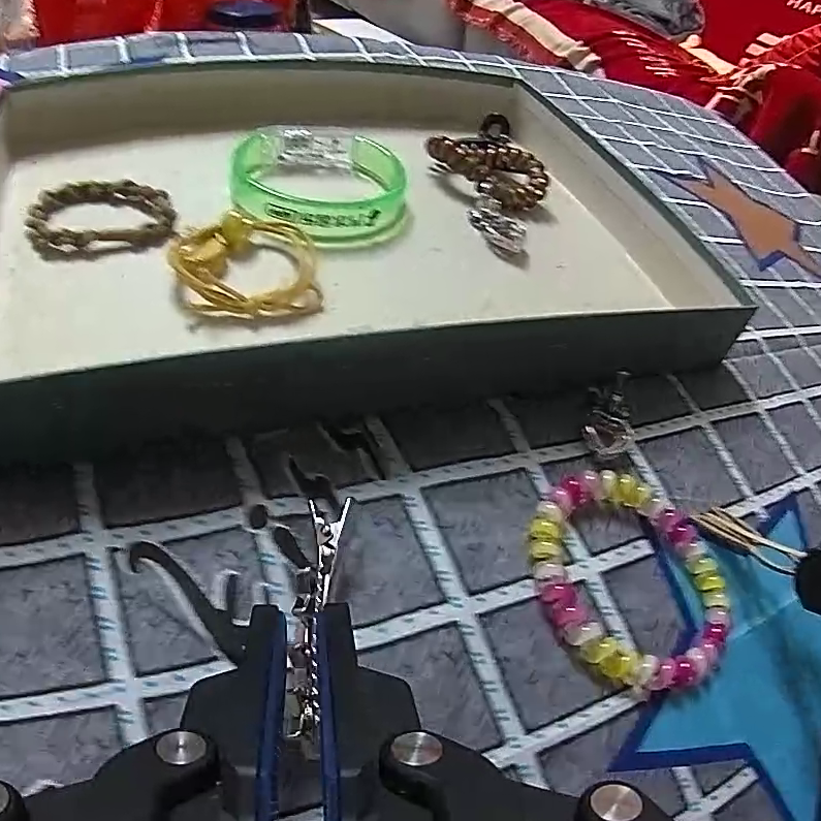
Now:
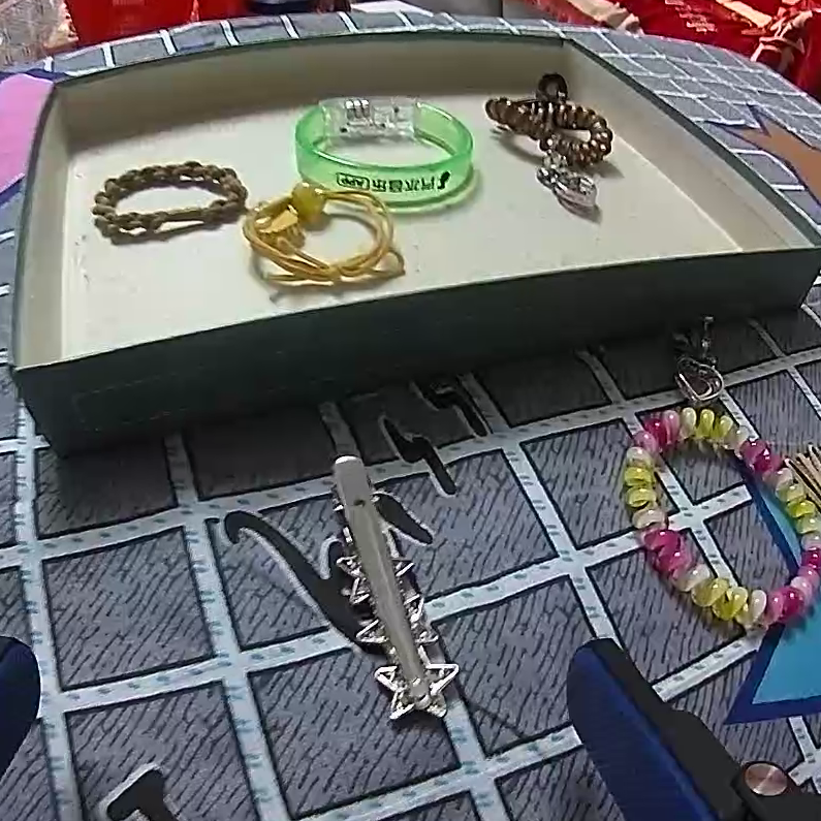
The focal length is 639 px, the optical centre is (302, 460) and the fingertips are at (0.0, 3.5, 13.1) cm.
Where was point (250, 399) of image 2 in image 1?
[158, 429]
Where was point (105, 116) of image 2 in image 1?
[50, 125]
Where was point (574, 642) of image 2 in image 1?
[458, 688]
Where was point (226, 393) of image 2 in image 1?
[136, 422]
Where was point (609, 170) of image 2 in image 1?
[543, 216]
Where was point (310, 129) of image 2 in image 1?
[248, 155]
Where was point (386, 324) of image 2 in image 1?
[298, 362]
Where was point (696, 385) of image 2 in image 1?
[604, 438]
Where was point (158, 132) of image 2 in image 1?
[99, 146]
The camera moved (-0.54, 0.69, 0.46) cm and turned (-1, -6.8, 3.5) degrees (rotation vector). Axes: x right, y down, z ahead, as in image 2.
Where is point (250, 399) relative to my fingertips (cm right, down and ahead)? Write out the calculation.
Same point in image 1: (158, 429)
Lens distortion: small
With the camera's turn undone = (158, 429) rotated by (1, 6.8, -3.5) degrees = (234, 425)
Parallax in y = 425 - 399 = 26 px
Pixels from centre = 425 - 460 = -35 px
Depth = (focal length * move down - pixels from centre * move ahead) / parallax = (639 * 0.69 - (-35) * 0.46) / 26 = (440.91 - (-16.1)) / 26 = 457.01 / 26 = 17.6 cm
Right of the camera = (x - centre x) * depth / focal length = (250 - 302) * 17.6 / 639 = -1.4 cm
Down from the camera = (y - centre y) * depth / focal length = (399 - 460) * 17.6 / 639 = -1.7 cm
From the fingertips = (right, down, depth) - fingertips = (-1.4, -1.7, 17.6) - (0.0, 3.5, 13.1) = (-1.4, -5.2, 4.5) cm
Between the fingers? no
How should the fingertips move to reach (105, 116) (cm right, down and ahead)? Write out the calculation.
Same point in image 1: (50, 125)
Lens distortion: large, but it mostly cancels out here
With the camera's turn undone = (50, 125) rotated by (1, 6.8, -3.5) degrees = (113, 138)
Parallax in y = 138 - 116 = 22 px
Pixels from centre = 138 - 460 = -322 px
Depth = (focal length * move down - pixels from centre * move ahead) / parallax = (639 * 0.69 - (-322) * 0.46) / 22 = (440.91 - (-148.12)) / 22 = 589.03 / 22 = 26.8 cm
Right of the camera: about -9.6 cm
Down from the camera: about -16.8 cm
From the fingertips = (right, down, depth) - fingertips = (-9.6, -16.8, 26.8) - (0.0, 3.5, 13.1) = (-9.6, -20.3, 13.7) cm
Between the fingers? no
